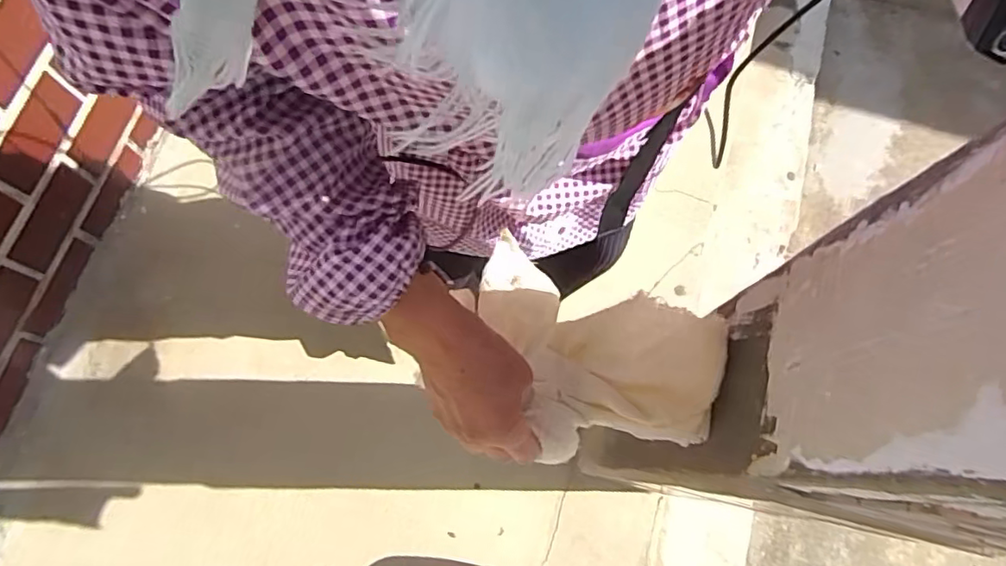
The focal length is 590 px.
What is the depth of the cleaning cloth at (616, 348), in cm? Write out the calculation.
Edge pixels: (481, 318), (724, 320)
Physical size ~ 21.3 cm
Size in the image = sqrt((724 - 481)**2 + (320 - 318)**2) = 243 px
Depth = focal length * physical size / size in the image = 590 * 21.3 / 243 = 51.7 cm
